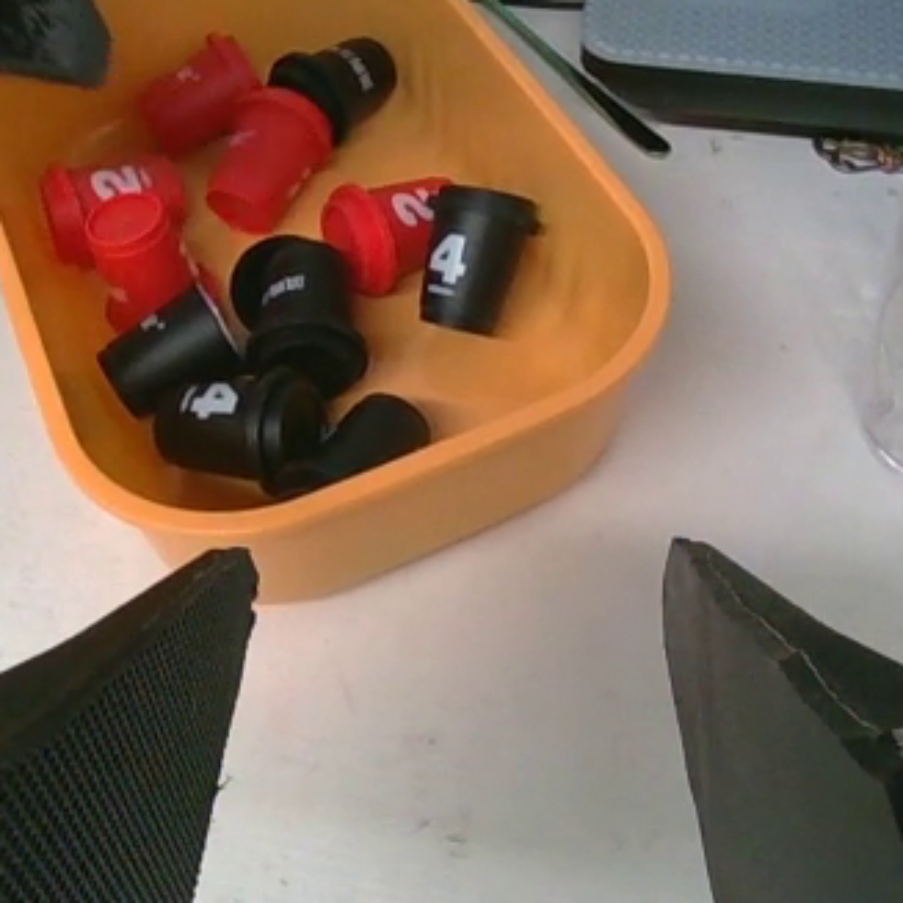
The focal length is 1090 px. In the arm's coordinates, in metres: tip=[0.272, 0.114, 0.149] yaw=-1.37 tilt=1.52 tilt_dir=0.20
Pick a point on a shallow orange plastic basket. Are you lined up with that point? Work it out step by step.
Shallow orange plastic basket: pixel (490, 142)
Where the gripper would land, going straight down: (472, 869)
Offset right in the image ≈ 0.009 m
Offset up in the image ≈ 0.221 m
Image right, in the arm's axes = (cos(yaw), sin(yaw)) = (cos(-1.37), sin(-1.37)) = (0.199, -0.980)
Image up, in the arm's axes = (-sin(yaw), cos(yaw)) = (0.980, 0.199)
Move = offset right * image right + offset up * image up = 0.009 * (0.199, -0.980) + 0.221 * (0.980, 0.199) = (0.218, 0.035) m
Target = tip + move = (0.272, 0.114) + (0.218, 0.035) = (0.490, 0.149) m
Distance to move = sqrt(0.218^2 + 0.035^2) = 0.221 m
Lined up (within 0.02 m)? 0.221 >= 0.02, so no
